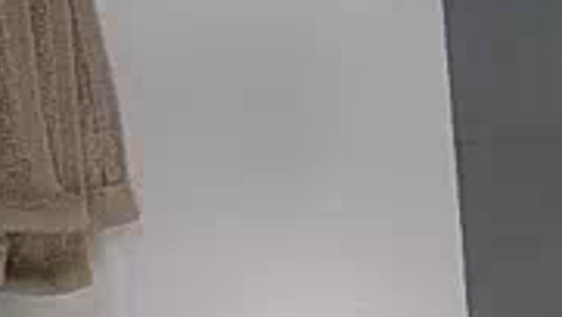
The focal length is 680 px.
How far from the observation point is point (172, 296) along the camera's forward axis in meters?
0.244

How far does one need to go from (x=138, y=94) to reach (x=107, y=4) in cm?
3.4

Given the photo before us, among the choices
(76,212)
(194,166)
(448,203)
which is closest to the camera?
(76,212)

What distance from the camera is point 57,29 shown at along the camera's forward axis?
22.8 centimetres

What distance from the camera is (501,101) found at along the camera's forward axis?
1613 millimetres

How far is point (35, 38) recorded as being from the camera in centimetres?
22.3

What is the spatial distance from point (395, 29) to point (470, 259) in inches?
49.10

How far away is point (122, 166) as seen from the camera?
0.775 feet

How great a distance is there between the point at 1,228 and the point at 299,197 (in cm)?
12.5

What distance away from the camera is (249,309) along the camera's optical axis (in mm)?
261

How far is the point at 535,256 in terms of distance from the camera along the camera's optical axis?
1612 millimetres

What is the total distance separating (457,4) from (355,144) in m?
1.362

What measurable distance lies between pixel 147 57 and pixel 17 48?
51mm

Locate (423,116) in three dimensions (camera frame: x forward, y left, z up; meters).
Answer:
(0.327, -0.066, 0.019)

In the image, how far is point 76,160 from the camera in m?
0.226

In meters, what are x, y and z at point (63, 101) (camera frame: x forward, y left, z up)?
(0.225, 0.074, 0.019)

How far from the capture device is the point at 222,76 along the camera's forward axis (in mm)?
270

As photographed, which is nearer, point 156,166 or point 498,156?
point 156,166

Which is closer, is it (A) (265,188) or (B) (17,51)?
(B) (17,51)

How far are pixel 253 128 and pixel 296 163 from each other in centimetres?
2.4

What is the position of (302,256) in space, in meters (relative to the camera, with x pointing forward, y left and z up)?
(0.278, -0.008, -0.041)

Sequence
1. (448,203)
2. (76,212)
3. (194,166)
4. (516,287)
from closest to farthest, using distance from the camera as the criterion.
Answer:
(76,212)
(194,166)
(448,203)
(516,287)
